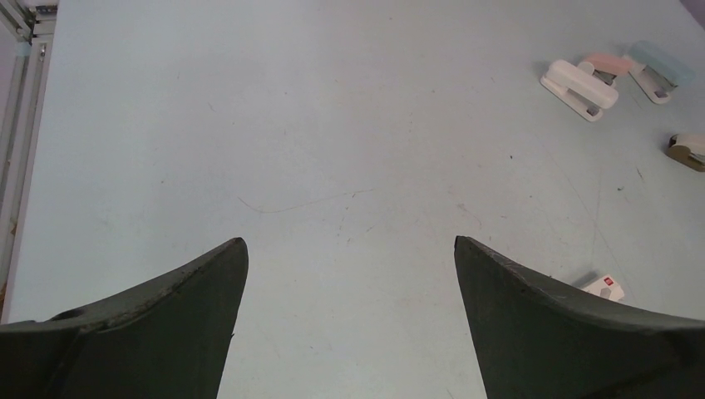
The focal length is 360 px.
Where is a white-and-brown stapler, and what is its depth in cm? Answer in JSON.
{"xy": [687, 151], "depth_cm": 50.8}
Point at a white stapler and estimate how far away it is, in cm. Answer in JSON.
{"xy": [579, 84], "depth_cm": 51.6}
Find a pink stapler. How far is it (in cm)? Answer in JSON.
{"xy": [606, 64], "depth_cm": 54.5}
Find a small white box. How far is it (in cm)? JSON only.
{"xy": [604, 287], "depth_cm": 40.8}
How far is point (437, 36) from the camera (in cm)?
58.2
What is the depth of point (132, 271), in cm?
38.1
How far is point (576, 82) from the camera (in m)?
0.518
